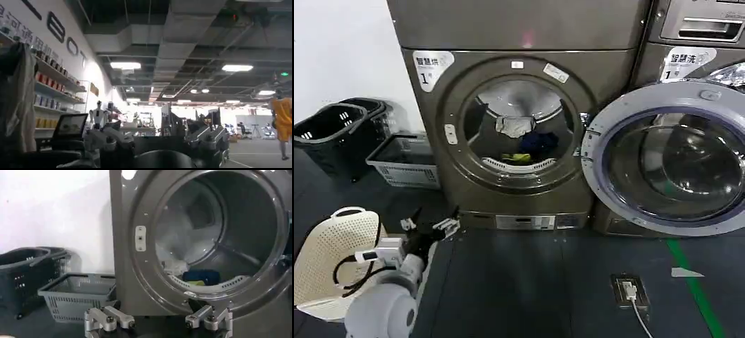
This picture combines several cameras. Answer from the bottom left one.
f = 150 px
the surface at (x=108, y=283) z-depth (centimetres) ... 12
